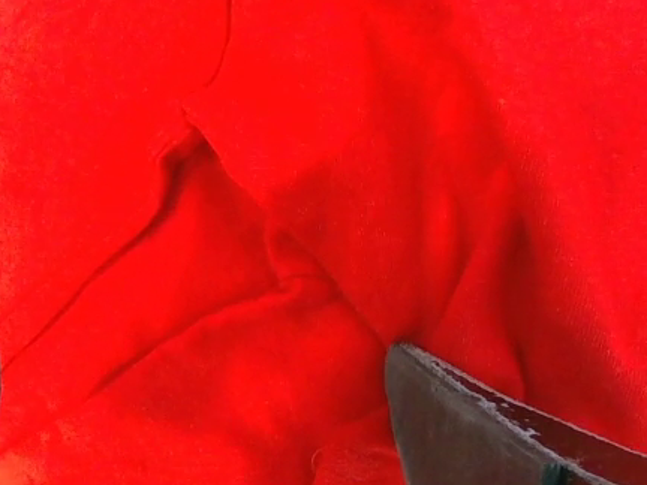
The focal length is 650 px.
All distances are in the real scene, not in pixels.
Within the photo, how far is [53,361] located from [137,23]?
0.087 metres

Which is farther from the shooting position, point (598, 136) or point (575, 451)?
point (598, 136)

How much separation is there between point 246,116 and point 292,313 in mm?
46

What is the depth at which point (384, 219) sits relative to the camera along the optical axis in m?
0.140

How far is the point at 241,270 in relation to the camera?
0.152 metres

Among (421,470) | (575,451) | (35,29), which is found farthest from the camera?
(35,29)

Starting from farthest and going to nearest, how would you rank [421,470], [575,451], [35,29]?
[35,29]
[421,470]
[575,451]

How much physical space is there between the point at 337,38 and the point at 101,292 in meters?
0.081

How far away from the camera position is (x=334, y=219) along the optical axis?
0.460ft

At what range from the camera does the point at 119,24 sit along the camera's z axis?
0.148 meters

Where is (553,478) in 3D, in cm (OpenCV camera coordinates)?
(2.8, 2.9, 8.5)

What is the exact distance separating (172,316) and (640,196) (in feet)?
0.335

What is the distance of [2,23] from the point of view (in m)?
0.150

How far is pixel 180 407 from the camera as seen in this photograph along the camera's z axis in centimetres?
15.6

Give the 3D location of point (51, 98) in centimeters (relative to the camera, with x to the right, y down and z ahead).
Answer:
(-6.7, -3.6, 15.1)

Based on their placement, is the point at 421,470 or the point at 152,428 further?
the point at 152,428

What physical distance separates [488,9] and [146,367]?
0.109 m

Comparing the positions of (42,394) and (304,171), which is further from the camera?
(42,394)

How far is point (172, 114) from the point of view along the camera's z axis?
0.148m

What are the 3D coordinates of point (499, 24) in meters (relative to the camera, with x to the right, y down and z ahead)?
(0.033, -0.042, 0.134)

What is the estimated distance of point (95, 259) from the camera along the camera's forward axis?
0.154m

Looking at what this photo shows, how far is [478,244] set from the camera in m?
0.140
